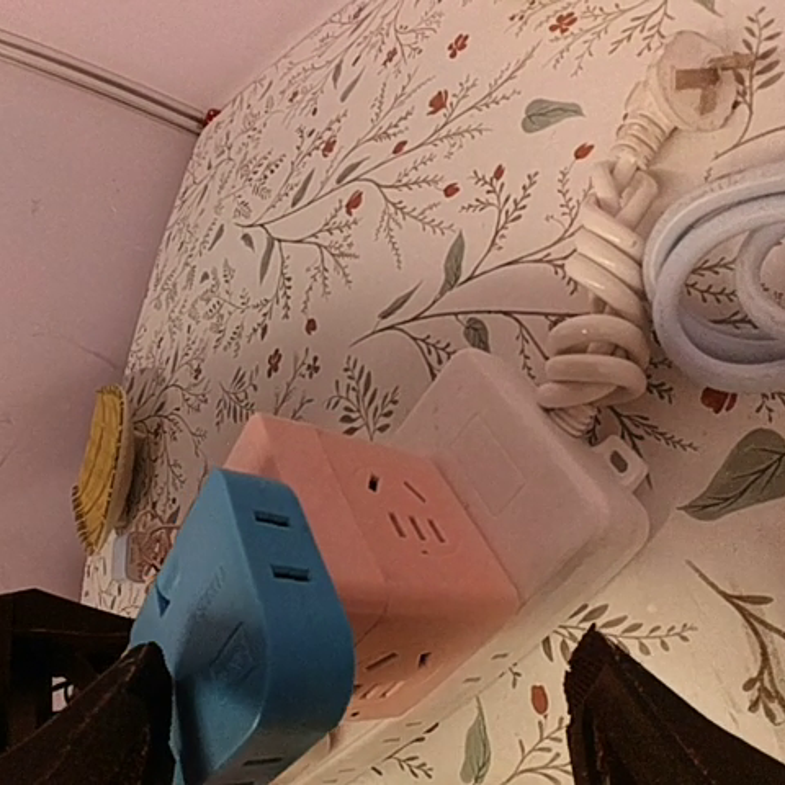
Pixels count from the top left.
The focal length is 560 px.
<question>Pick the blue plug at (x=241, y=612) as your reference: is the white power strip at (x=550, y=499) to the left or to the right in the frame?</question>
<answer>Right</answer>
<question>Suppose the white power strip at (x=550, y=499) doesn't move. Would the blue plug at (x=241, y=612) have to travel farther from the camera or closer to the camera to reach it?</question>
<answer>Farther</answer>
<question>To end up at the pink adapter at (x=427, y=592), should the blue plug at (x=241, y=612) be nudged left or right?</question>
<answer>Right</answer>
